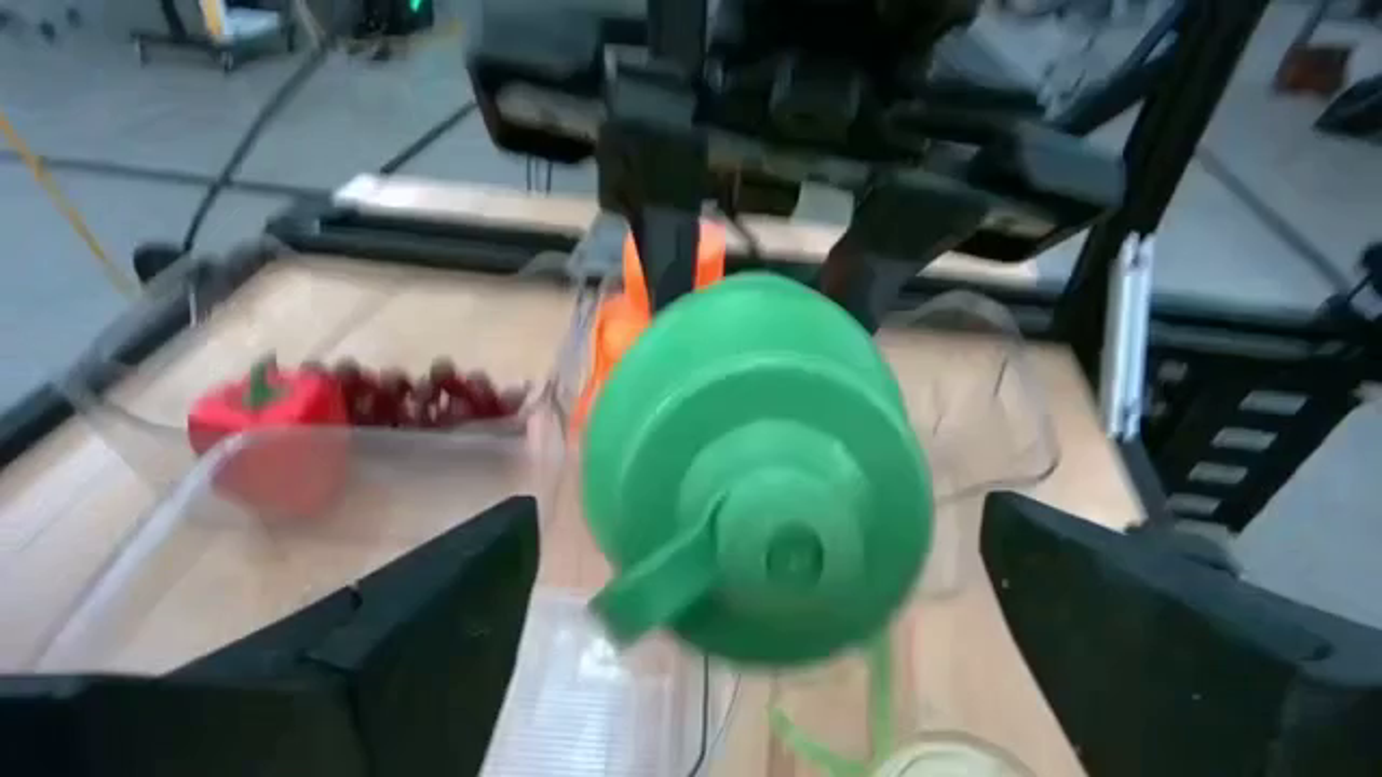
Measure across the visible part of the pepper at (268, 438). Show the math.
True span ≈ 8.5 cm
Edges: (268, 363), (268, 512)
Span in pixels = 512 - 363 = 149 px
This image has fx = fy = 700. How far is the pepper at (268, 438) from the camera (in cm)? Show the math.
Depth = focal length · true span / span in pixels = 700 · 8.5 / 149 = 39.9 cm
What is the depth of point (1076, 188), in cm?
18.3
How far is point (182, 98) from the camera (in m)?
3.413
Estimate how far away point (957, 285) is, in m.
0.637
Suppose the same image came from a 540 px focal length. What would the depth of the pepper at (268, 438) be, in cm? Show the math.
Depth = focal length · true span / span in pixels = 540 · 8.5 / 149 = 30.8 cm
